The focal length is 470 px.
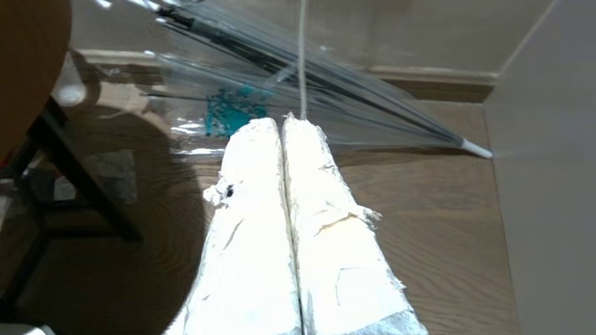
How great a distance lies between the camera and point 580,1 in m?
0.629

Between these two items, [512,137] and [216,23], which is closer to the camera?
[216,23]

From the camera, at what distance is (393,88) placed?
30.84 inches

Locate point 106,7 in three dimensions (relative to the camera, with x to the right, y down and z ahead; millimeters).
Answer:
(-294, -245, 676)

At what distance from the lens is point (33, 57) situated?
0.315 m

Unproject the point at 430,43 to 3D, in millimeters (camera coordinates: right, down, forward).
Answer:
(209, -199, 774)

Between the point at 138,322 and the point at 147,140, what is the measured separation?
305 mm

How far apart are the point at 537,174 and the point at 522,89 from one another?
145 mm

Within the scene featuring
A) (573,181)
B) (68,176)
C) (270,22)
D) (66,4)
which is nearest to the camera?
(66,4)

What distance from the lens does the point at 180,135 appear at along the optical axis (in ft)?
2.620

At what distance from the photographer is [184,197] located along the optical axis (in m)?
0.755

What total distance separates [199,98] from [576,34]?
0.543 metres

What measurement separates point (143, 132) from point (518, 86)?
0.619m

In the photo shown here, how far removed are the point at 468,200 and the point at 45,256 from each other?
0.687 m

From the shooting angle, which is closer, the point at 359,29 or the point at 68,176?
the point at 68,176

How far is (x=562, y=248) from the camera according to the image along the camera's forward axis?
625 mm

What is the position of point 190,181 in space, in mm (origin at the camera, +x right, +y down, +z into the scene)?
(-182, 24, 767)

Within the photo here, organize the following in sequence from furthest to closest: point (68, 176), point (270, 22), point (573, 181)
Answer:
1. point (270, 22)
2. point (573, 181)
3. point (68, 176)

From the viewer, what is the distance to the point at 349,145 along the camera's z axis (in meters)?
0.777

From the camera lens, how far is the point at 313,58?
709 mm

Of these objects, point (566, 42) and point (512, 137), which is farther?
point (512, 137)

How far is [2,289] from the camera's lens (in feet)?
2.216

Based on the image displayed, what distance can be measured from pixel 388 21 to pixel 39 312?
27.53 inches
